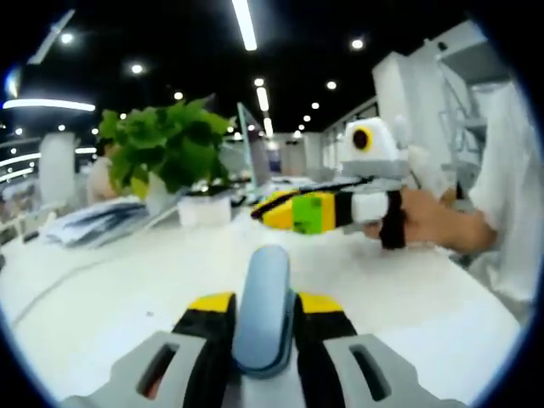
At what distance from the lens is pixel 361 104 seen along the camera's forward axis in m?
3.557

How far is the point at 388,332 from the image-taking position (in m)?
0.082

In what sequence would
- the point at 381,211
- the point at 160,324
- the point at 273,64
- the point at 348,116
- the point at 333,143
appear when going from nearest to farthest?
1. the point at 160,324
2. the point at 381,211
3. the point at 273,64
4. the point at 348,116
5. the point at 333,143

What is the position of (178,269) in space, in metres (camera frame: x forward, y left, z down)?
(0.171, 0.101, 0.064)

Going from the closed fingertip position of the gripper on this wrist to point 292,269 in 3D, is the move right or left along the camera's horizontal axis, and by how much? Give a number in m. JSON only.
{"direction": "right", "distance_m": 0.023}

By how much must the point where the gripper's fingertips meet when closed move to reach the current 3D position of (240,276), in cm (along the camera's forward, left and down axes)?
(4.2, 2.8, 1.4)

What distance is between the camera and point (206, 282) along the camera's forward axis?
0.504 feet

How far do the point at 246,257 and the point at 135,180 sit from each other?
0.908ft

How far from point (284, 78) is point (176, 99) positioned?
2.590 metres

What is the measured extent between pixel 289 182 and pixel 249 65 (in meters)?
3.072

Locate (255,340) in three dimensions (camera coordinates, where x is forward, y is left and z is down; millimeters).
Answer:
(61, 7, 53)

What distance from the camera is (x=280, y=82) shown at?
10.828 feet

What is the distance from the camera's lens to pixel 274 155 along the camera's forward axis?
6.246 m

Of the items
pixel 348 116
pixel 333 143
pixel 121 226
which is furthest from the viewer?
pixel 333 143

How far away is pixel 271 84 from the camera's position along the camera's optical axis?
11.072 ft

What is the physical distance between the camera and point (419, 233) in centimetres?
16.7

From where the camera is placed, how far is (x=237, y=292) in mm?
141

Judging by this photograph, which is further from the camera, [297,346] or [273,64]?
[273,64]

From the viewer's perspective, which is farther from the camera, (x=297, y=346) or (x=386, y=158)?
(x=386, y=158)

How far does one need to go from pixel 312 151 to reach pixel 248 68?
12.610 feet

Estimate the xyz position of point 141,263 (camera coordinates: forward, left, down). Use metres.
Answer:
(0.175, 0.161, 0.065)

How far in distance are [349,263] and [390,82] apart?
2905 mm

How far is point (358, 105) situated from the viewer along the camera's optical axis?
3.846 metres

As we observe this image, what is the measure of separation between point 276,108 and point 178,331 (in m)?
5.564

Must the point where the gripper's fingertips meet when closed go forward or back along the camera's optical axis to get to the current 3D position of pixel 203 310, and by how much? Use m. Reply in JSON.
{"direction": "back", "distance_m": 0.044}

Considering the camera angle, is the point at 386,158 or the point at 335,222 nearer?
the point at 335,222

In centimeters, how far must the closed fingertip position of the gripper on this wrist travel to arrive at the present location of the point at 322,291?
5.1
